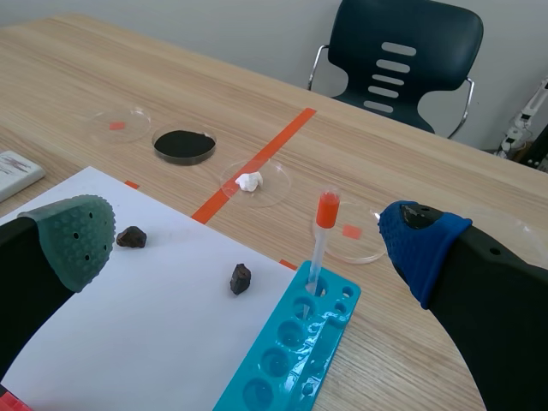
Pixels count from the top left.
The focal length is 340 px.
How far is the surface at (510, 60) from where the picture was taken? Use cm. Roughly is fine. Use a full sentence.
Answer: The estimated depth of the surface at (510, 60) from the camera is 145 centimetres.
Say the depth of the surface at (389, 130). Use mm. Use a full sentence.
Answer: From where the picture was taken, the surface at (389, 130) is about 575 millimetres away.
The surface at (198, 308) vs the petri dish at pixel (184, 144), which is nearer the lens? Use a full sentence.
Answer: Of the surface at (198, 308) and the petri dish at pixel (184, 144), nearest the camera position is the surface at (198, 308).
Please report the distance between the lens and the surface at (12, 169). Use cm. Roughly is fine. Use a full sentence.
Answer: Measured from the camera, the surface at (12, 169) is 39 centimetres away.
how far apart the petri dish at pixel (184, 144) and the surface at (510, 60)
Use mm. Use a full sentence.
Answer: The petri dish at pixel (184, 144) and the surface at (510, 60) are 1599 millimetres apart.
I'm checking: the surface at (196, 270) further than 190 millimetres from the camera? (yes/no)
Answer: Yes.
